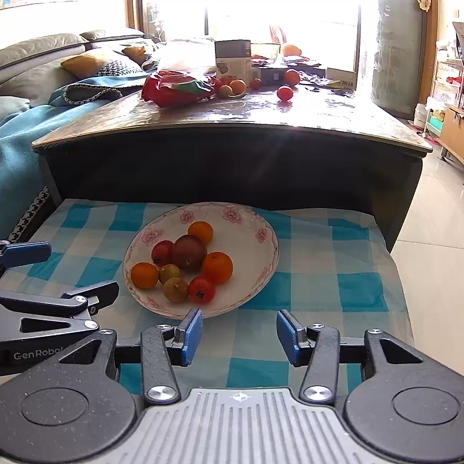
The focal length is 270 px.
Looking at the dark round fruit @ 189,252 and the red tomato @ 201,289, which would be longer if you measured them in real life?
Answer:
dark round fruit
Using the red bag @ 165,88 as the anchor, say whether the white flowered plate @ 243,234 is right or left of it in the image.
Answer:
right
For moving the red bag @ 165,88 to the dark round fruit @ 189,252, state the direction in the image: up or down.
Answer:
down
